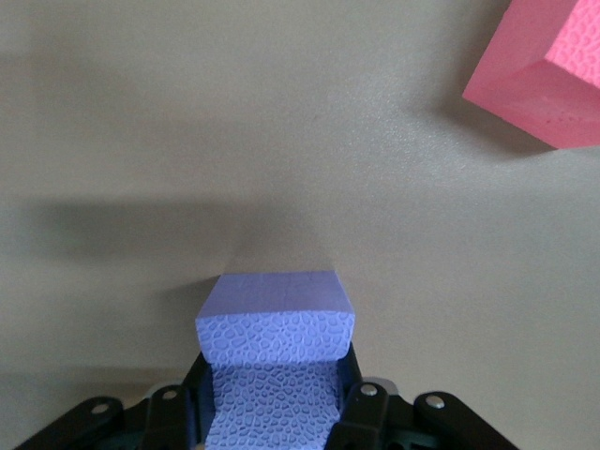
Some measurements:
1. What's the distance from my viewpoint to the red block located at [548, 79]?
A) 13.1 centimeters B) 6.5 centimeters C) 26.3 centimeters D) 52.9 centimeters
A
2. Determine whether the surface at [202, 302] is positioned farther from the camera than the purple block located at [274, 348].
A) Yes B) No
A
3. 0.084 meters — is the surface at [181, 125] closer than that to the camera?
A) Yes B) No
B
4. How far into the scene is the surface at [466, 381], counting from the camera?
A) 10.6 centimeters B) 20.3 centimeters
B
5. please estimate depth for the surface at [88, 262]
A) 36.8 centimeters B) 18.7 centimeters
B
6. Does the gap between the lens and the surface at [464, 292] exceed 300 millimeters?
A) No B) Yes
A
